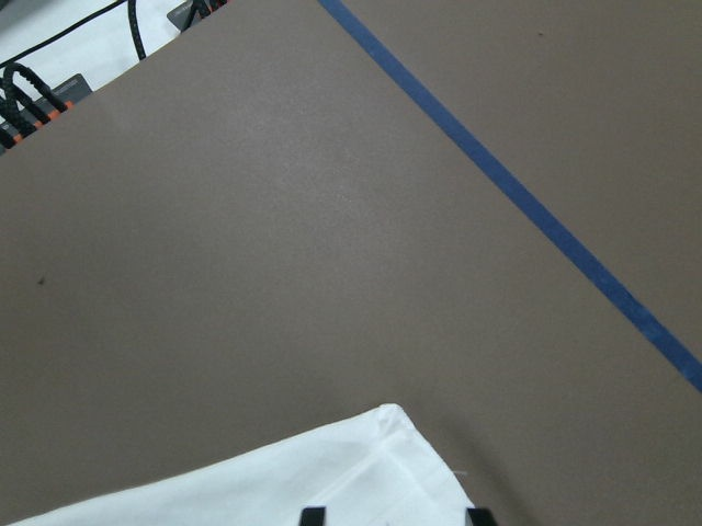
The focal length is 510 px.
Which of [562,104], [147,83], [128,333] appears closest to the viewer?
[128,333]

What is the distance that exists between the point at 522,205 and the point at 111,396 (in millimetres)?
218

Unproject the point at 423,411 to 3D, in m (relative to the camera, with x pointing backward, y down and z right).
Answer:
(-0.226, 0.067, 0.032)

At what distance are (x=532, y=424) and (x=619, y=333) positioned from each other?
0.058 metres

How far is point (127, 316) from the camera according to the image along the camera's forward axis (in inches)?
9.78

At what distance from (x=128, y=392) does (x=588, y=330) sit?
21.5 cm

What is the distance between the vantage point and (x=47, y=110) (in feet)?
1.217

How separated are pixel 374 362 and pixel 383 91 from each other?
0.146 m

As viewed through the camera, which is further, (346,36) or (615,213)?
(346,36)

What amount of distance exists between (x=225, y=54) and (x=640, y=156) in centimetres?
23.0

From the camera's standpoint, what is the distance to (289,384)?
23.3 cm

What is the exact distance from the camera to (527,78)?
0.273m

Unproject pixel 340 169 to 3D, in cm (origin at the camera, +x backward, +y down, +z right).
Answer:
(-26.4, -4.8, -0.6)

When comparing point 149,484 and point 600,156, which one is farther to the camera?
point 600,156

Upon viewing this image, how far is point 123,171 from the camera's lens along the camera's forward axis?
0.895ft

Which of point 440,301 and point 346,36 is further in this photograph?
point 346,36

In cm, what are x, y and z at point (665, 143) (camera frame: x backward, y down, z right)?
(-25.6, -6.0, 15.9)

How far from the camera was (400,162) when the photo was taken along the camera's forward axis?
26.3 cm

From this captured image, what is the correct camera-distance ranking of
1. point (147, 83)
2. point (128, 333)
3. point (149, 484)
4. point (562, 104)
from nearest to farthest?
point (149, 484)
point (128, 333)
point (562, 104)
point (147, 83)

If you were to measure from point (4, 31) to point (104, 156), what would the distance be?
251mm

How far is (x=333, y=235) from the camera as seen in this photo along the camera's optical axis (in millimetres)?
254

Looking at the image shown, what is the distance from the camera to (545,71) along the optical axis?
0.273 m

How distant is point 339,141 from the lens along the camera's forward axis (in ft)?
0.883
